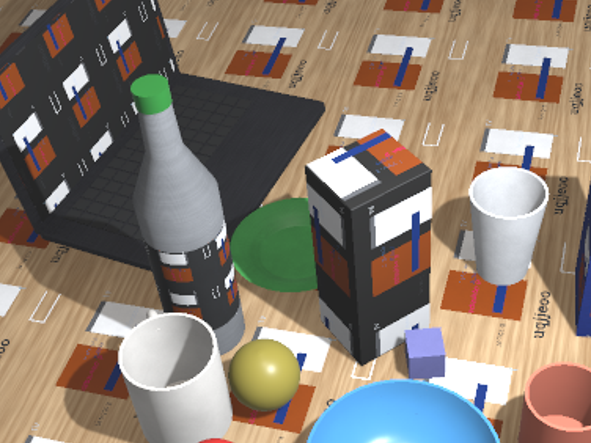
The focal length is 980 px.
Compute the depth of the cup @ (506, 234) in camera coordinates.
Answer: 93.4 cm.
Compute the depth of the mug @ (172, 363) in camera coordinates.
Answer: 91.8 cm.
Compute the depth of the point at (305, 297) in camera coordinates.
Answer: 100.7 cm.
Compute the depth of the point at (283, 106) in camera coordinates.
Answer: 122.4 cm.
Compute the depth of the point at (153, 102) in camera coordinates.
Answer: 77.3 cm.
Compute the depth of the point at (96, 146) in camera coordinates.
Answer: 116.4 cm.
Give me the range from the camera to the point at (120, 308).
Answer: 101.8 cm.
